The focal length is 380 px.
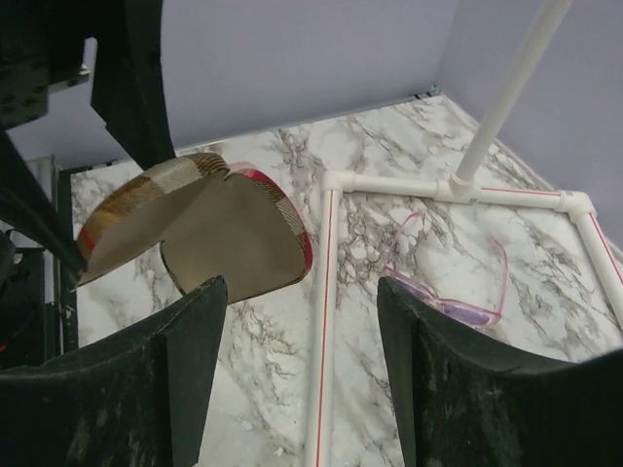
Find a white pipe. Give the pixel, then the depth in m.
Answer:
(323,321), 0.431 m

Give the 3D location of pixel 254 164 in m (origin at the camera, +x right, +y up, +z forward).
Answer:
(-0.098, 0.116, 0.623)

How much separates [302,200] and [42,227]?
0.43 m

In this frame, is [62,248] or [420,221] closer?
[62,248]

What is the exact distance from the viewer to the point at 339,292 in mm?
487

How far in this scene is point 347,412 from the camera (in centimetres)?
40.1

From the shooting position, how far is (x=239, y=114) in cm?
68.9

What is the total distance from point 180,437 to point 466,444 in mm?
74

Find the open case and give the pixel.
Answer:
(224, 229)

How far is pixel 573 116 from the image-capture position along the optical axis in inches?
22.60

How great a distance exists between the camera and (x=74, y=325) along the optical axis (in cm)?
44.5

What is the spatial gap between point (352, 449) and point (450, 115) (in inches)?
24.10

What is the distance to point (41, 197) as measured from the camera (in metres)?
0.16

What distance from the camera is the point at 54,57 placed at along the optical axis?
0.17 meters

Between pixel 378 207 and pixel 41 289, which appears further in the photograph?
pixel 378 207

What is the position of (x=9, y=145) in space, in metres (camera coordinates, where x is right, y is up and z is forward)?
(-0.115, 0.034, 0.142)

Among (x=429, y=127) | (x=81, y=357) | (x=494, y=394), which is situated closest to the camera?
(x=494, y=394)

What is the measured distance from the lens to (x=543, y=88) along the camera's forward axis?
0.60 meters

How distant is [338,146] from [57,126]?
44.5cm
